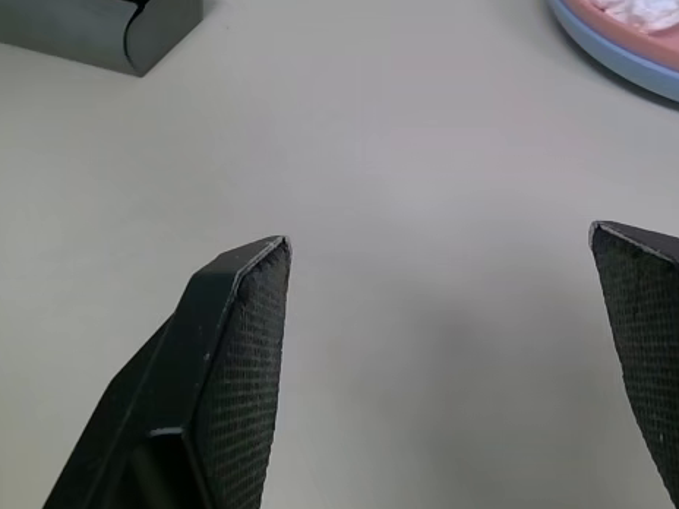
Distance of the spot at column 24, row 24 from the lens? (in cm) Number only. 29
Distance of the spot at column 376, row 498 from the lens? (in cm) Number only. 15
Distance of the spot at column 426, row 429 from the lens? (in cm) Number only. 16
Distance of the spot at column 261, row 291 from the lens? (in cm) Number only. 8
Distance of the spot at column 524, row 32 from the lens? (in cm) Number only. 29
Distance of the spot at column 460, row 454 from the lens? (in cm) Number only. 15
